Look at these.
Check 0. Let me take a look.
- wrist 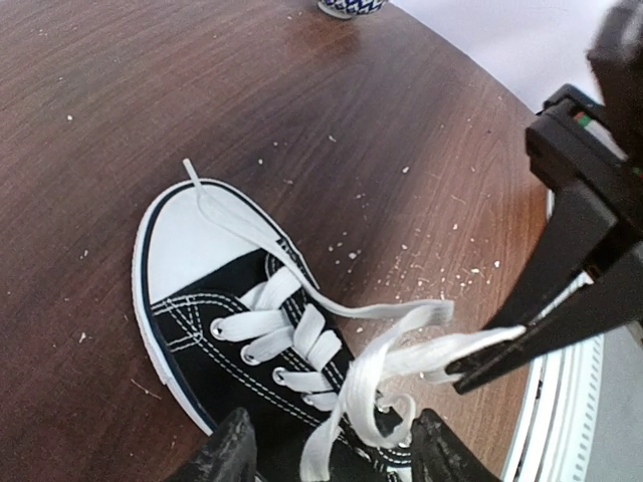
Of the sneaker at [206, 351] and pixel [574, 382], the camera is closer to the sneaker at [206, 351].
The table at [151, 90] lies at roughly 21.8 cm from the camera.
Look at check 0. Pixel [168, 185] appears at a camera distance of 19.4 cm.
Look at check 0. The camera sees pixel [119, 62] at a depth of 21.8 cm.
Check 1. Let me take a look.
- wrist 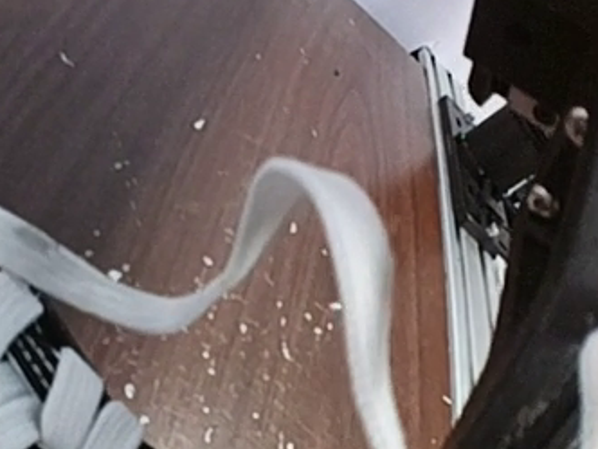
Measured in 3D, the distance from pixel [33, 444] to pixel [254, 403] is 11.8 cm.
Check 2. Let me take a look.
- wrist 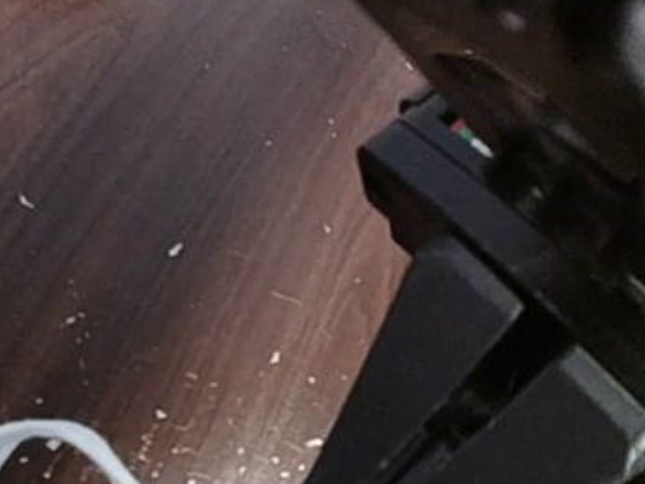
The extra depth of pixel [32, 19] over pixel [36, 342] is 8.4 cm.
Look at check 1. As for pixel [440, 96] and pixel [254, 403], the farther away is pixel [440, 96].
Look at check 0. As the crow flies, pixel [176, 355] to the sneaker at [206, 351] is 1.5 cm.
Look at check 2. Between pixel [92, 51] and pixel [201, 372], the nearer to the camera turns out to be pixel [201, 372].
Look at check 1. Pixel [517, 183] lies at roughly 49.2 cm from the camera.
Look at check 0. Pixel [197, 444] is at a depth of 14.3 cm.
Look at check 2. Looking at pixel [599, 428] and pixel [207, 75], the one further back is pixel [207, 75].
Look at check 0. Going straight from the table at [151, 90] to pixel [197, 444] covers 24.5 cm.
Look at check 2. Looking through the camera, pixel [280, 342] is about 28.0 cm away.
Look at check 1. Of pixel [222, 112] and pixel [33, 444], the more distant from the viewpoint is pixel [222, 112].
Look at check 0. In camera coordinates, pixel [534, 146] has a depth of 9.7 cm.
